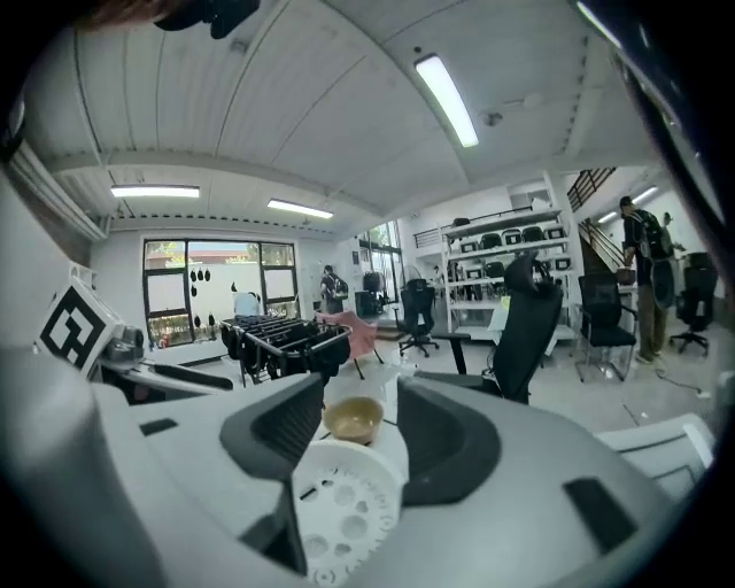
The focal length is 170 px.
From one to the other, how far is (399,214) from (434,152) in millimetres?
1664

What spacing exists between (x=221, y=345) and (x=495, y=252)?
17.080 ft

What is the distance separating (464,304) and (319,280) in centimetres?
318.2

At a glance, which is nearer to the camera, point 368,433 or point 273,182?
point 368,433

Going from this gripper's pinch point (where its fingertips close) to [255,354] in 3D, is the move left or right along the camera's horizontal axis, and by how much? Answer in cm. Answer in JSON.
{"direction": "left", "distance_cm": 62.3}

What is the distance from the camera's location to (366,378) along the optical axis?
201.0 centimetres

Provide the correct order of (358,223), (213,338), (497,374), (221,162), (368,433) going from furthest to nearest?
(358,223) > (213,338) > (221,162) > (497,374) > (368,433)

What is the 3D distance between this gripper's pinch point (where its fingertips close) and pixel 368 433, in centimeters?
24.0

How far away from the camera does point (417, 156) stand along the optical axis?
2020mm

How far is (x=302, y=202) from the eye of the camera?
2912 millimetres

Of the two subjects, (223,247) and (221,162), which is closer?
(221,162)

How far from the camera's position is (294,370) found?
2.209ft

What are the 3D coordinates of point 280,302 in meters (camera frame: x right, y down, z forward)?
(-1.924, 0.228, 4.155)

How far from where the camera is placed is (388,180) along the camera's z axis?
261.7 centimetres

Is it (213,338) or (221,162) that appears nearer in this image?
(221,162)

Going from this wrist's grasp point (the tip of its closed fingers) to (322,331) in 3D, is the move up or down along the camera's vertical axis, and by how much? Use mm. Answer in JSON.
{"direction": "down", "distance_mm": 166}

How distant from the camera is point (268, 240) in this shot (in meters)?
3.866

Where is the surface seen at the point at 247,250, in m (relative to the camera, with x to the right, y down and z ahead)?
(-2.552, -0.994, 3.588)

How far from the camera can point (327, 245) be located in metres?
4.856

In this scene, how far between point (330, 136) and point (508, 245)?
2763mm

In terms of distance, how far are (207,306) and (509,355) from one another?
14.918 ft

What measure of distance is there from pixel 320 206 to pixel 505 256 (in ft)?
11.023

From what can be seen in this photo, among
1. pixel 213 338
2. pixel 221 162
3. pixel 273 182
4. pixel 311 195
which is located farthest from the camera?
pixel 213 338

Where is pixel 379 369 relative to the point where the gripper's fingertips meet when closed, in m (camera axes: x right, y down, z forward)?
(0.302, 0.956, 2.083)

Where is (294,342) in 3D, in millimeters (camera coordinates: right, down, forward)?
(-312, 245, 818)

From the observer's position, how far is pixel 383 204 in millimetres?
3469

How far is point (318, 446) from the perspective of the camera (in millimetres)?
218
